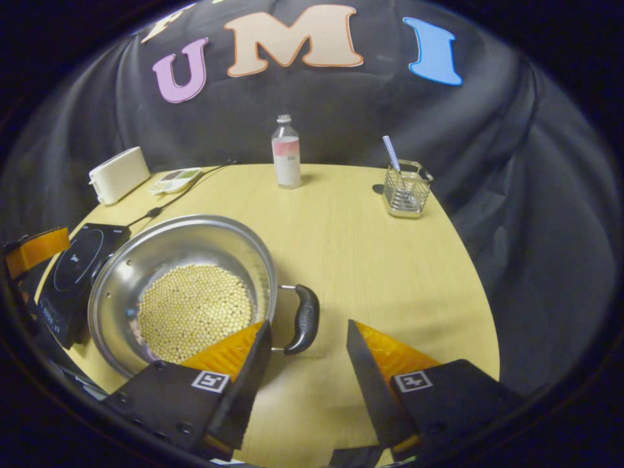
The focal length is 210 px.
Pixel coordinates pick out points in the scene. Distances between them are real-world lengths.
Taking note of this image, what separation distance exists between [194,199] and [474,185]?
0.91 m

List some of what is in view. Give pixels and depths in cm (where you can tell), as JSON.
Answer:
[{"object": "small wire holder", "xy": [407, 188]}, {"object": "pink label", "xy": [286, 151], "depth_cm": 43.1}, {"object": "shiny steel pot", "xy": [181, 293], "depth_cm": 26.7}]

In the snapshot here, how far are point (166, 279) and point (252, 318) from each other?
0.17 meters

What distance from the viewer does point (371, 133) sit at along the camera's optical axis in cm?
53.5

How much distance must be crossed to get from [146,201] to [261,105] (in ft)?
1.56

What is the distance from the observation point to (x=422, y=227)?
38.5cm

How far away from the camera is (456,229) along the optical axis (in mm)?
725

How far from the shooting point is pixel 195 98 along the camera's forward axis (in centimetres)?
47.5

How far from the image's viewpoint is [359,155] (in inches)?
23.43

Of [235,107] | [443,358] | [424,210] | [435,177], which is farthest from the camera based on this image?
[435,177]

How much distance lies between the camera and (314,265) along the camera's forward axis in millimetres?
319

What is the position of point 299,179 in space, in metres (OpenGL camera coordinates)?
(-0.031, 0.153, -0.503)

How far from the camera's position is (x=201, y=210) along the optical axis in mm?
442

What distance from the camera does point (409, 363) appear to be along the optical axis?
0.270 ft

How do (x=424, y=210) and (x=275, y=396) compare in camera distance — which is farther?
(x=424, y=210)

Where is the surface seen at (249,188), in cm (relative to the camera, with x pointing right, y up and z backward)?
(-16.1, 13.2, -51.1)

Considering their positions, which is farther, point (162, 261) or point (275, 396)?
point (162, 261)

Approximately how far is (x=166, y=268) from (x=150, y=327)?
119mm
